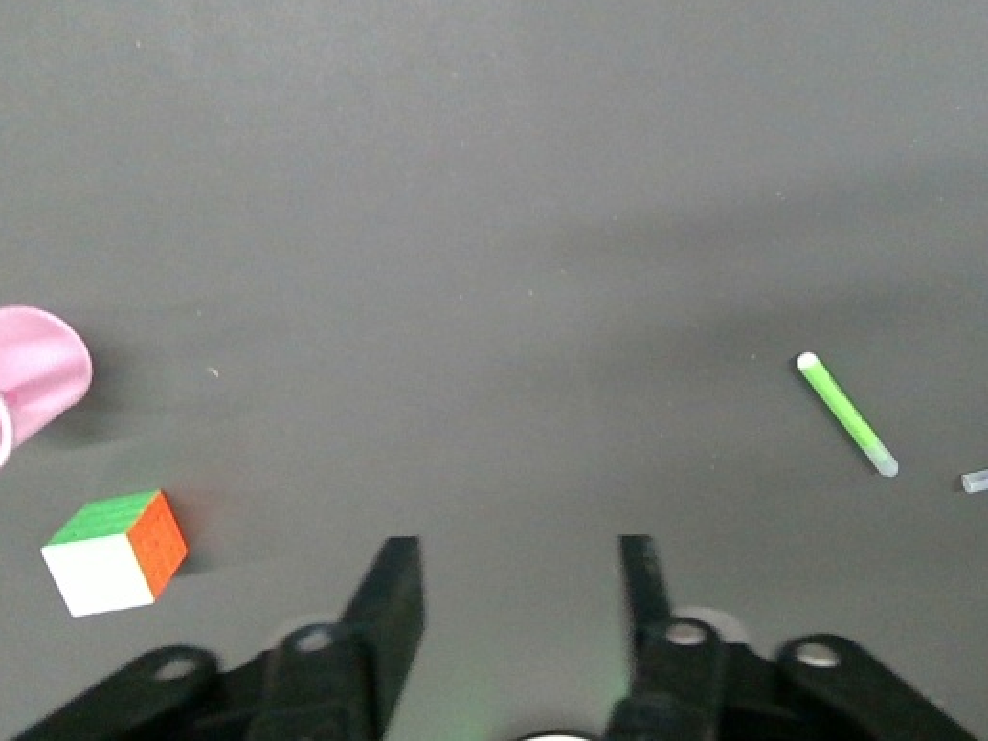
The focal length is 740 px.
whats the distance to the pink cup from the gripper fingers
about 17.2 inches
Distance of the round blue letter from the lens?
no round blue letter visible
